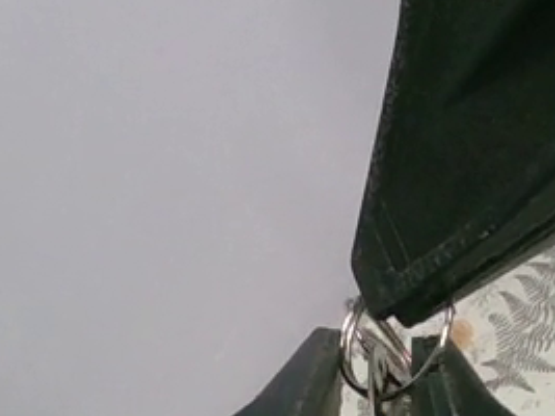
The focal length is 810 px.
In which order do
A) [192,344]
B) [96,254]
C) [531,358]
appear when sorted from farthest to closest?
[192,344] > [96,254] > [531,358]

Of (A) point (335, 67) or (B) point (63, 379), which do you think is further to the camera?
(A) point (335, 67)

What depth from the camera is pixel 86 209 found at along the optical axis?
25.51 inches

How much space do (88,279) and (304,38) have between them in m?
0.270

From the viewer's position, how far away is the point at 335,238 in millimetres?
747

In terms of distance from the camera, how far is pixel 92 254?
0.653 m

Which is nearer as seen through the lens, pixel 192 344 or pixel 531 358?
pixel 531 358

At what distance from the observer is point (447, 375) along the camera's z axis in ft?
0.371

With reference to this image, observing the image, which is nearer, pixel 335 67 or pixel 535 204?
pixel 535 204

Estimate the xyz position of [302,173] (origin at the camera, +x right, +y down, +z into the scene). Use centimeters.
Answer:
(2.4, -3.0, 72.4)

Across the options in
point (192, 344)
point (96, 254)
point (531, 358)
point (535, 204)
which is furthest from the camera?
point (192, 344)

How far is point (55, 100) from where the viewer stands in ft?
2.062

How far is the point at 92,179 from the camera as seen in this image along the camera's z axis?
64.7cm

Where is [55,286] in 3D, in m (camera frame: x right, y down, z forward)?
(-0.168, 0.060, 0.644)

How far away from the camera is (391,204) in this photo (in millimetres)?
125

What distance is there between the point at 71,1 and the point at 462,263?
563mm

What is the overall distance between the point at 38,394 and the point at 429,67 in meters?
0.590

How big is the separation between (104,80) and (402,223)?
0.549m

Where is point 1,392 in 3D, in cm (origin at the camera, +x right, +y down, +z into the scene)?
(-20.7, 14.0, 63.6)

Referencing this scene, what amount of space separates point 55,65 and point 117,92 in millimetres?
48

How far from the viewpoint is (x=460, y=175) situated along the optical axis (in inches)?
4.54

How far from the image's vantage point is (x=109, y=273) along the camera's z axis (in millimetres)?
660
